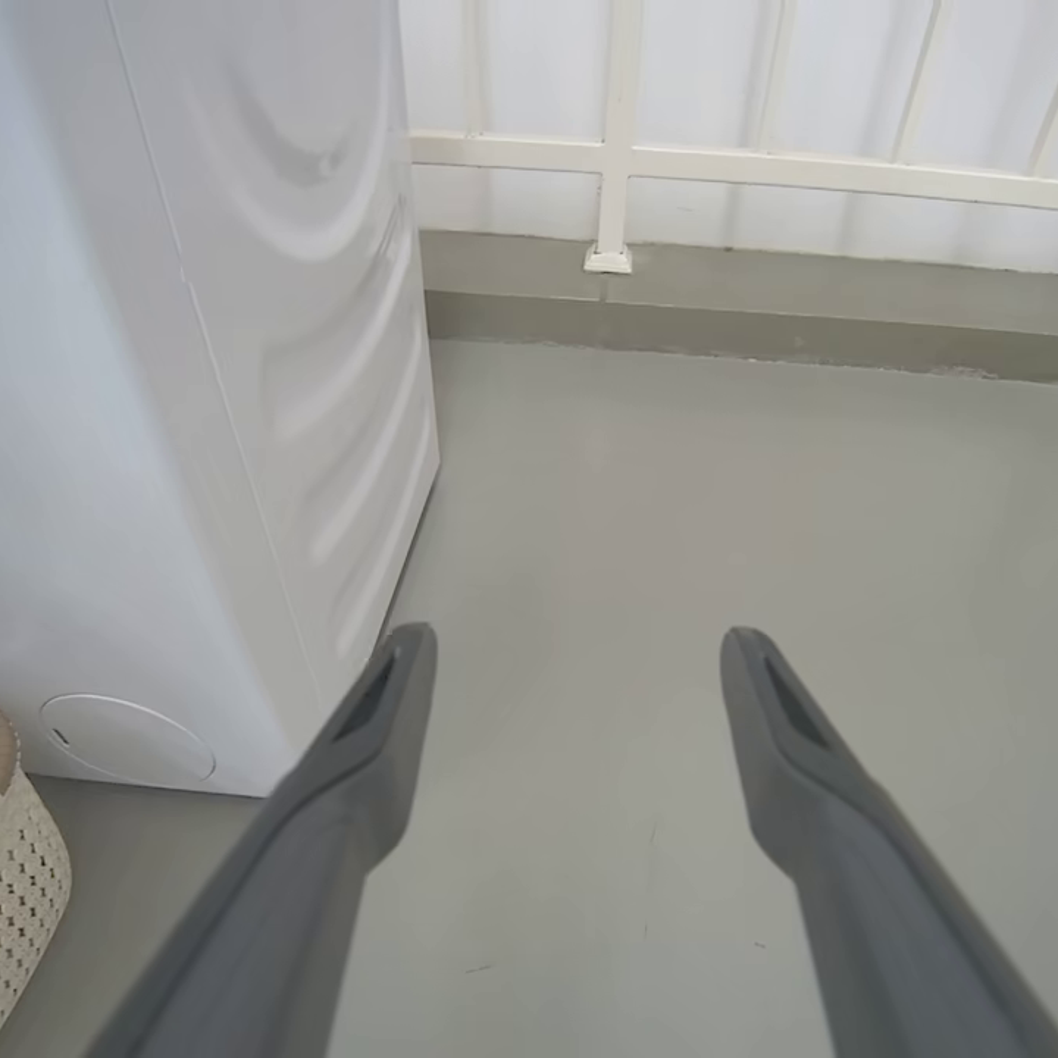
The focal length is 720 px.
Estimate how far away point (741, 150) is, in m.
0.904
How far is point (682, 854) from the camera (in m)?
0.456
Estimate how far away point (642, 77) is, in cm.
91.5
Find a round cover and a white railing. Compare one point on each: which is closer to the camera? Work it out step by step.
Round cover: at (122, 738), depth ~ 43.1 cm
White railing: at (938, 184), depth ~ 91.3 cm
Compare the depths: 43.1 < 91.3
Closer to the camera: round cover
